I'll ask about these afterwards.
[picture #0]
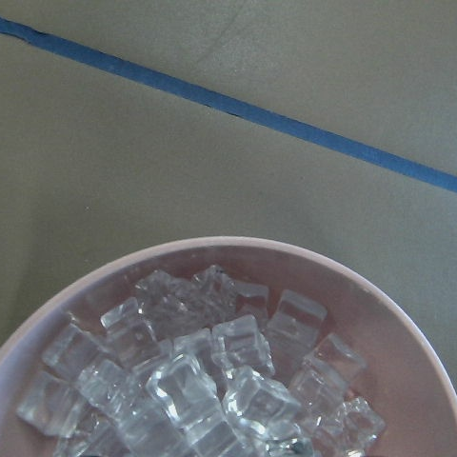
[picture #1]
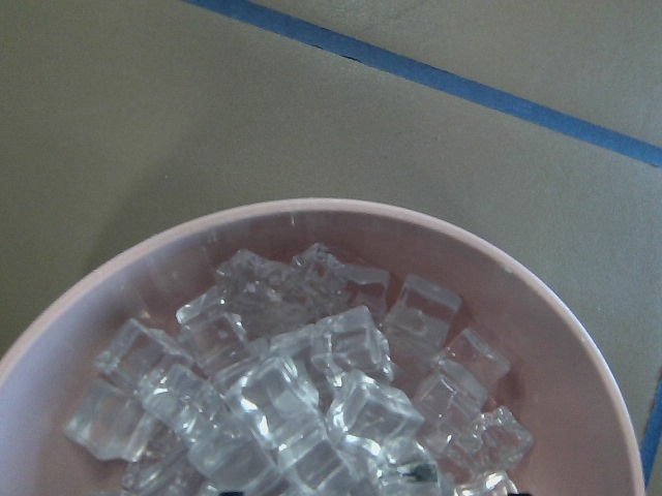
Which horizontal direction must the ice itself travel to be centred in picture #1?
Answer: right
